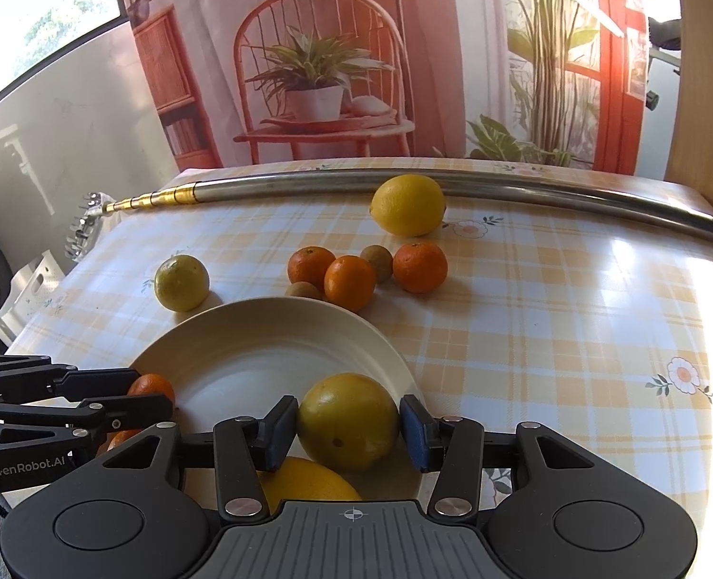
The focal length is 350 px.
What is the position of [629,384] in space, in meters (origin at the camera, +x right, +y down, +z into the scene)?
(0.167, 0.053, 0.164)

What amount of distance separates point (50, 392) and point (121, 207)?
463mm

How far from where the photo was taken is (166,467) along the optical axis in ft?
0.200

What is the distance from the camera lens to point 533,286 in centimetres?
24.0

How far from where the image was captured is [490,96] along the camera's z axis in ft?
1.966

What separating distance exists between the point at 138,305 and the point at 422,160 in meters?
0.385

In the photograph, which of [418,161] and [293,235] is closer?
[293,235]

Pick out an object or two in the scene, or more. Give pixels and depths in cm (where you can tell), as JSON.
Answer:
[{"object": "larger yellow fruit", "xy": [308, 479]}, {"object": "yellow citrus", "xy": [348, 417], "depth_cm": 12.2}]

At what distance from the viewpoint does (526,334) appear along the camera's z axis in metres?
0.209

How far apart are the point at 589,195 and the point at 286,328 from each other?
311 millimetres

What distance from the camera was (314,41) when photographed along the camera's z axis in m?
0.620

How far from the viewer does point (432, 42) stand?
0.563 metres

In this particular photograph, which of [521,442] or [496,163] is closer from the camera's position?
[521,442]

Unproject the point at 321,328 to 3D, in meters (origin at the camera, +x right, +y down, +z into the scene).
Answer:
(-0.021, 0.023, 0.216)

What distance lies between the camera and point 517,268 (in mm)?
257

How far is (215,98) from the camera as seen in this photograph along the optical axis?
2.537 ft

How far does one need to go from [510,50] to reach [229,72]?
2.060ft

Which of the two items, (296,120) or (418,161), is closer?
(418,161)
